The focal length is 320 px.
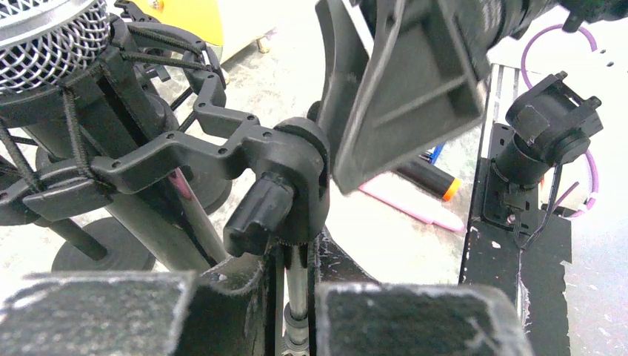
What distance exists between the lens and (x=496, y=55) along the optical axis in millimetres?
642

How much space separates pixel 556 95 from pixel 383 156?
32.6 cm

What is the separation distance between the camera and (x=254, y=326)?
0.178 ft

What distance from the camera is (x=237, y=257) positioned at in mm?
90

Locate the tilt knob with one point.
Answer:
(255, 215)

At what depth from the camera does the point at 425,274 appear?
1.252 feet

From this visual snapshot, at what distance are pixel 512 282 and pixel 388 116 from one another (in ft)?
1.092

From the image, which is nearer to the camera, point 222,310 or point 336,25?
point 222,310

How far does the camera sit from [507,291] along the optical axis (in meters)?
0.369

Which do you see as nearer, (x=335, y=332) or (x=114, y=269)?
(x=335, y=332)

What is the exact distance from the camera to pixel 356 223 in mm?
418

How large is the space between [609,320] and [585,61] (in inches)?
18.20

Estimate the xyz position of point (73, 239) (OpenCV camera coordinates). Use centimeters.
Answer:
(-23.9, 5.9, 31.5)

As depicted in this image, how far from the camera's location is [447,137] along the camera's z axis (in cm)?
16.6

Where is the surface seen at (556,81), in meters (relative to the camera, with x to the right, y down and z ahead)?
(0.281, -0.114, 0.365)

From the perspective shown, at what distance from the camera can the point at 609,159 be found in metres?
0.493

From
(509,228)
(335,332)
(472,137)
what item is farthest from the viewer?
(472,137)

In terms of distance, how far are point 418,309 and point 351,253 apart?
37.0cm
